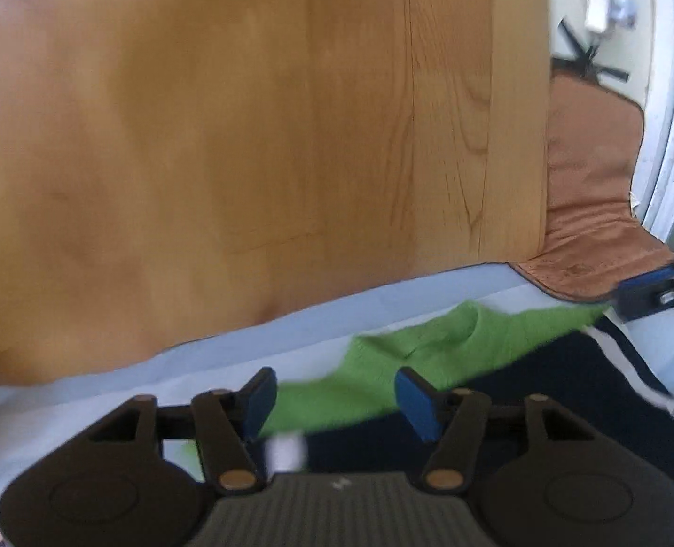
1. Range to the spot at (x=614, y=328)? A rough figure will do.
Roughly 0.25 m from the viewpoint.
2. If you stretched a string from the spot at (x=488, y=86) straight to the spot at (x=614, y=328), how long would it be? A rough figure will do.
Around 0.26 m.
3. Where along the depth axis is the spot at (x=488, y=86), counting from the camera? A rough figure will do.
It's roughly 0.27 m from the lens.
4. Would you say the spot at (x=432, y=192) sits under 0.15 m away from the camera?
Nope.
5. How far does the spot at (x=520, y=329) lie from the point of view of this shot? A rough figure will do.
0.28 m or so.
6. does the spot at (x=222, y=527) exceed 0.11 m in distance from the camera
Nope.
